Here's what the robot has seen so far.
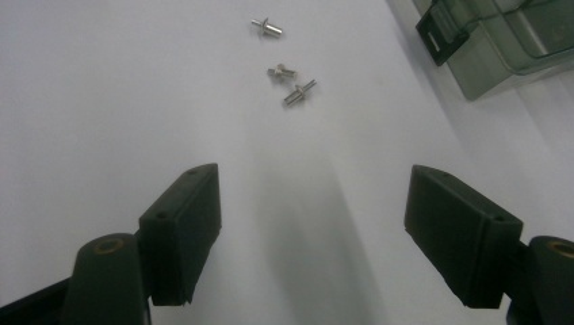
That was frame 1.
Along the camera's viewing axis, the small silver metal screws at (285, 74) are fifteen centimetres out.
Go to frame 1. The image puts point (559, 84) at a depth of seventeen centimetres.
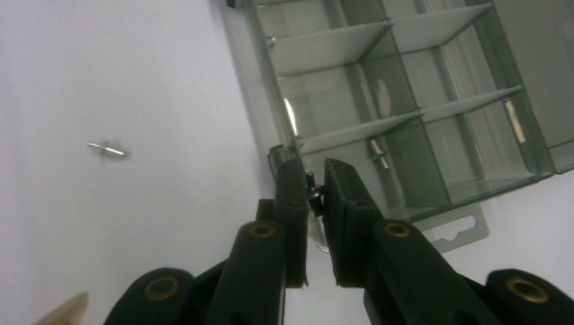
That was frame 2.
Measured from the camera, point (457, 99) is nineteen centimetres away.
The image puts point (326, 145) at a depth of sixteen centimetres.
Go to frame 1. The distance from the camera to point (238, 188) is fourteen centimetres.
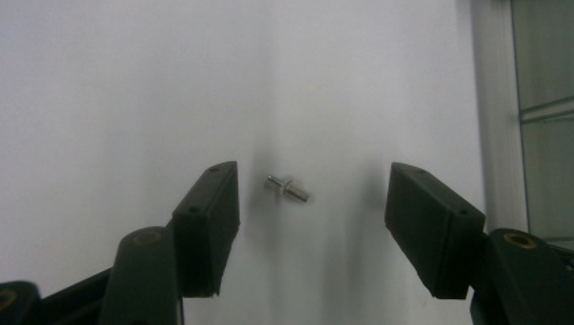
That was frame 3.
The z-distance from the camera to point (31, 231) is twelve centimetres.
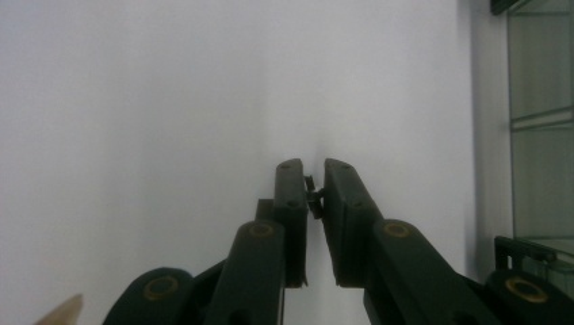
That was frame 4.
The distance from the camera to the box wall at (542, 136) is twelve centimetres.
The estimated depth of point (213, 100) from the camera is twelve centimetres.
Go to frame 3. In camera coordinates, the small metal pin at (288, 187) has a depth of eleven centimetres.
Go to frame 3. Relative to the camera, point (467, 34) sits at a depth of twelve centimetres.
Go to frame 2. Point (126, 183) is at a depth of sixteen centimetres.
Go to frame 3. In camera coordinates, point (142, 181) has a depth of twelve centimetres.
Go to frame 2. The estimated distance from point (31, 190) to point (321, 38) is sixteen centimetres.
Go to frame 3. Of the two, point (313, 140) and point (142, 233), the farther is point (313, 140).
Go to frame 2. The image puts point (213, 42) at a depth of seventeen centimetres.
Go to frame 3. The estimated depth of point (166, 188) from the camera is twelve centimetres.
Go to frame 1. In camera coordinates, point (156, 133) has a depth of fifteen centimetres.
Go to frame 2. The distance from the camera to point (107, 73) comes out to sixteen centimetres.
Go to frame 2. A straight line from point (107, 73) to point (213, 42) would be six centimetres long.
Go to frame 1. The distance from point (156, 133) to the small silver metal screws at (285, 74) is seven centimetres.
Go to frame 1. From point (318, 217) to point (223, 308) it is six centimetres.
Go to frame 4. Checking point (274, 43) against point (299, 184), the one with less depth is point (299, 184).
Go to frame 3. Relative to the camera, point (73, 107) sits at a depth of twelve centimetres.
